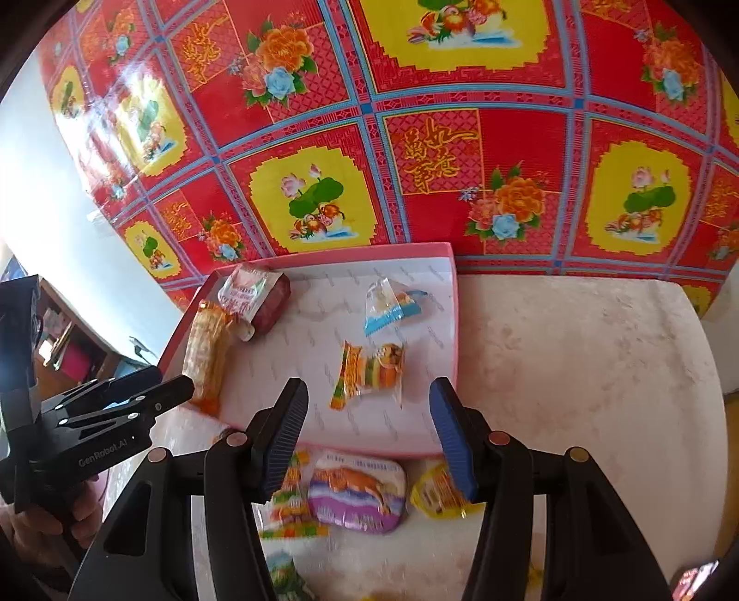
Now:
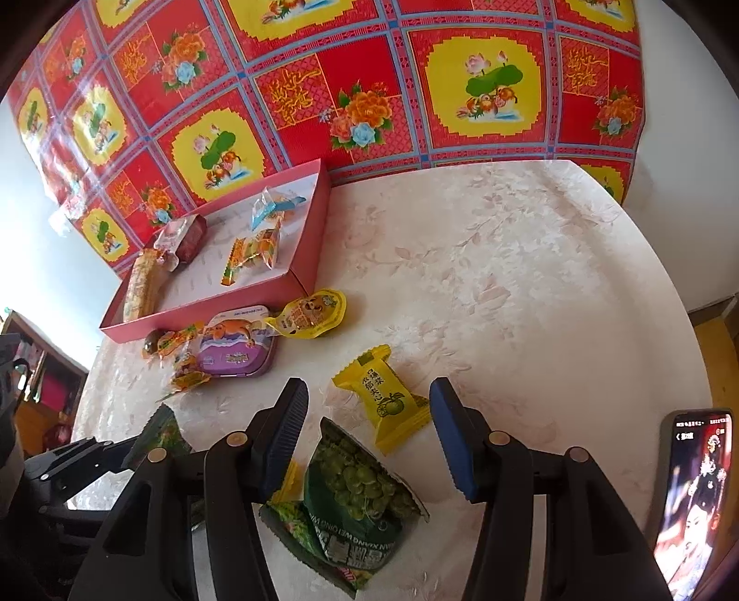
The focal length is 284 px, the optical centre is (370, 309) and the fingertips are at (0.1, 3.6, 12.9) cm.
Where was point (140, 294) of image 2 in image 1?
[205, 368]
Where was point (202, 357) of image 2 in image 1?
[315, 505]
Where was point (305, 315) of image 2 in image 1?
[453, 493]
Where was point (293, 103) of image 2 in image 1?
[432, 167]
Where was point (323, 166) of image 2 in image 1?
[452, 253]
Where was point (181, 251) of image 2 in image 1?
[258, 318]
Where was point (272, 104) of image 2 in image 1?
[404, 161]
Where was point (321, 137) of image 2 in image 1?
[456, 217]
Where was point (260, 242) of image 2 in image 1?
[385, 367]
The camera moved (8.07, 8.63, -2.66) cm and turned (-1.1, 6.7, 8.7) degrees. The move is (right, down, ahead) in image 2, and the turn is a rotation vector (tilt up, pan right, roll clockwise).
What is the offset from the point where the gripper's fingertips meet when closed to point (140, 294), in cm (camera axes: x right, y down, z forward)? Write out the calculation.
In image 1: (205, 368)
Lens distortion: too large to triangulate
Depth ≈ 22.4 cm
Right of the camera ≈ -24.0 cm
Down from the camera ≈ -1.5 cm
From the fingertips = (right, down, depth) − fingertips = (-24.0, -1.5, 22.4) − (0.1, 3.6, 12.9) = (-24.1, -5.1, 9.5) cm
Between the fingers? no
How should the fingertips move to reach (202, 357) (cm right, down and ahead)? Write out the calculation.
In image 1: (315, 505)
Lens distortion: too large to triangulate
Depth ≈ 16.2 cm
Right of the camera ≈ -11.1 cm
Down from the camera ≈ 3.2 cm
From the fingertips = (right, down, depth) − fingertips = (-11.1, 3.2, 16.2) − (0.1, 3.6, 12.9) = (-11.2, -0.4, 3.3) cm
Between the fingers? no
